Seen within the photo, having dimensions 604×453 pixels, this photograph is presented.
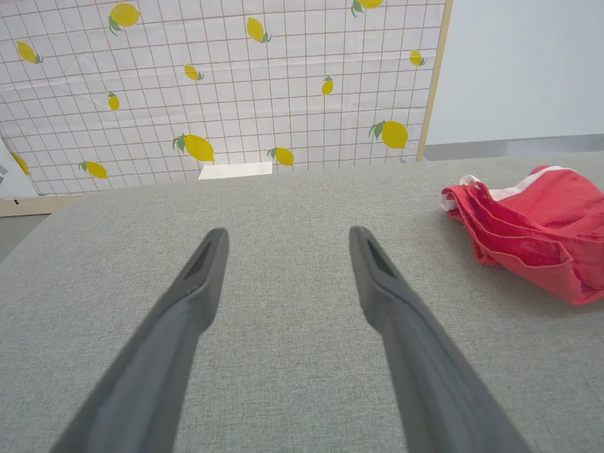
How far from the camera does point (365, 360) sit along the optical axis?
0.215 m

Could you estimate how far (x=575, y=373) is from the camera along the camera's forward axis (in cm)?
20.6

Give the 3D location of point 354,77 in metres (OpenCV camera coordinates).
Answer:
(0.143, -0.406, 0.830)

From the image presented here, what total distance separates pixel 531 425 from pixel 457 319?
0.072m

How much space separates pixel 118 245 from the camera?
0.319 m

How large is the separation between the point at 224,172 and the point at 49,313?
0.711 meters

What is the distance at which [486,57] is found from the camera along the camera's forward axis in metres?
1.014

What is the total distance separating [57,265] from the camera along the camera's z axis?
0.993 feet

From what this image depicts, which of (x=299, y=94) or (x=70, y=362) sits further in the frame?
(x=299, y=94)

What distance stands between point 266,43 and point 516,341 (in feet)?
2.621

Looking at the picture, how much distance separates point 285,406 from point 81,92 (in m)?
0.962

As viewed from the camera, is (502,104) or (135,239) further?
(502,104)

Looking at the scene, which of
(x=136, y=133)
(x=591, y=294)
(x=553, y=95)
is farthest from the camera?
(x=553, y=95)

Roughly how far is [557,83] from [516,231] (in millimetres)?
1222

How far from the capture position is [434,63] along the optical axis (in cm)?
82.8

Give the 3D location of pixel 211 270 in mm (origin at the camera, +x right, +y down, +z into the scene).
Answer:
(-26, 12, 86)

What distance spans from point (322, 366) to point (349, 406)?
0.029 m

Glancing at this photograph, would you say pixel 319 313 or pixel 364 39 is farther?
pixel 364 39

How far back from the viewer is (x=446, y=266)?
277mm

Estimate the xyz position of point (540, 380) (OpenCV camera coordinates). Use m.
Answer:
(0.151, 0.098, 0.203)

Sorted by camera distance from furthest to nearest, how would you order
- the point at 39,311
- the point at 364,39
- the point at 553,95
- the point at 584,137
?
the point at 584,137 > the point at 553,95 > the point at 364,39 > the point at 39,311

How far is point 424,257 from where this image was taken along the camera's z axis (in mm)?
286

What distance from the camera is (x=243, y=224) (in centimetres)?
33.7
